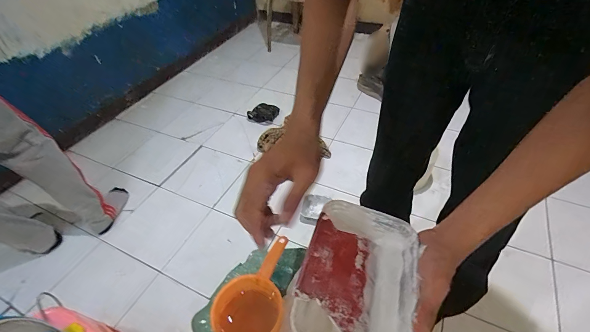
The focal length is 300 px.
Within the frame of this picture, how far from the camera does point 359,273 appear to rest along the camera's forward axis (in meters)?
0.334

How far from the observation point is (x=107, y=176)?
1.317m

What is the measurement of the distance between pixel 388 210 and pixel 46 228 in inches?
48.23

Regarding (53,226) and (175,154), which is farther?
(175,154)

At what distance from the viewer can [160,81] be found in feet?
6.304

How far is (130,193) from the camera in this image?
123.5 centimetres

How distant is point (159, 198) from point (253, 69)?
127.1 cm

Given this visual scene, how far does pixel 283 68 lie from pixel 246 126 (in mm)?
795

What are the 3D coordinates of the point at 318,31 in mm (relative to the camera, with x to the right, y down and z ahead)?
(32, -182, 404)

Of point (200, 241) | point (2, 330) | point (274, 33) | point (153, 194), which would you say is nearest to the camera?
point (2, 330)

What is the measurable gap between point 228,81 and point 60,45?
982mm

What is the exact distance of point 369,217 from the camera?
1.224 ft

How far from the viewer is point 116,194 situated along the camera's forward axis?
122.8cm

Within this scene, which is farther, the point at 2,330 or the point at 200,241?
the point at 200,241

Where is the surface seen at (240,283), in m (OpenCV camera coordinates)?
(-0.115, 0.247, 0.627)

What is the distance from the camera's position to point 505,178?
330mm

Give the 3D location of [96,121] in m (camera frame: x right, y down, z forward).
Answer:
(-1.014, -0.225, 1.515)

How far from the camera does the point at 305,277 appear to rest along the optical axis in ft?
0.964

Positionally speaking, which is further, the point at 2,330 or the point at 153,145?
the point at 153,145

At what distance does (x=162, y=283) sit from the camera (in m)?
0.984

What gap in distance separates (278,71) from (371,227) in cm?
202.9

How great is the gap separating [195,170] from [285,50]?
138.0cm

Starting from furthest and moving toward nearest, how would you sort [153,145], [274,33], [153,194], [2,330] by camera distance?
[274,33] > [153,145] > [153,194] > [2,330]
